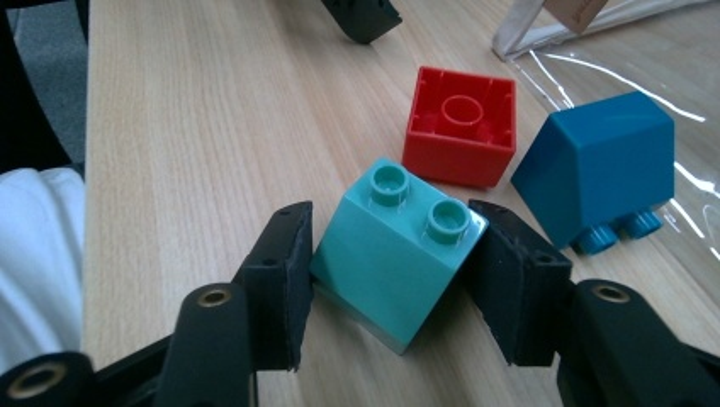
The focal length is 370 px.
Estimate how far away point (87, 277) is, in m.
0.108
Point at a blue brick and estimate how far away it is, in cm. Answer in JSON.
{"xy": [593, 180], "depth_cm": 9.8}
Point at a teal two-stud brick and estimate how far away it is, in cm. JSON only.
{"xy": [403, 233], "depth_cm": 7.4}
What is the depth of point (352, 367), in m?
0.096
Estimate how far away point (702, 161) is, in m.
0.131
